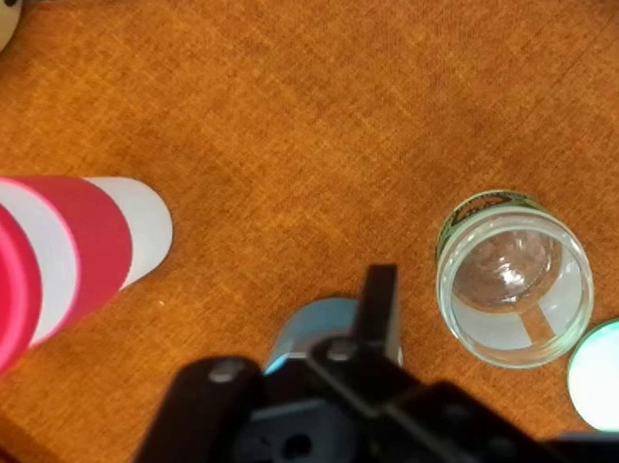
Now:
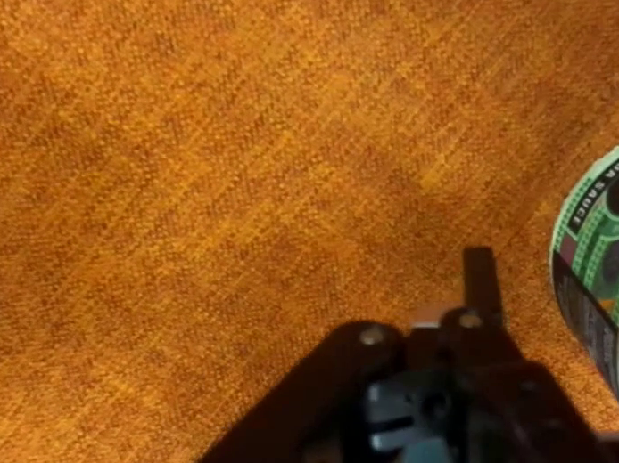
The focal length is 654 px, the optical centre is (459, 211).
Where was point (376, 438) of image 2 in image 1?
on the gripper
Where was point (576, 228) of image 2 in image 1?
[442, 233]
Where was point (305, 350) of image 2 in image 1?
[311, 282]
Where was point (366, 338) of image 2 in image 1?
on the gripper
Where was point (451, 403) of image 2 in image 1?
on the gripper
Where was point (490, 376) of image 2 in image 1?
on the gripper
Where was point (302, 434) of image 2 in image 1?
on the gripper
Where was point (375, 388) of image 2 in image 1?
on the gripper
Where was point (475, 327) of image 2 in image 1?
on the gripper
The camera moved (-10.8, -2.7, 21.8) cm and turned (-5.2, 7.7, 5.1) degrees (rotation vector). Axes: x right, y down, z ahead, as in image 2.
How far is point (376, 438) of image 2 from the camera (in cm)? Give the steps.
Match in image 1: it moves with the camera, so can't triangulate
Estimated depth ≈ 11.7 cm
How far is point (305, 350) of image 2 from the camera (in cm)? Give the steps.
Match in image 1: (311, 282)
Lens distortion: small
With the camera's turn undone = (311, 282) rotated by (5.2, -7.7, -5.1) degrees = (221, 241)
Parallax in y = 241 - 350 = -109 px
Pixels from centre = 241 - 211 = 30 px
Depth = (focal length · move down - pixels from centre · move ahead) / parallax = (654 · (-2.7) - 30 · 21.8) / (-109) = (-1765.8 - 654) / (-109) = -2419.8 / (-109) = 22.2 cm
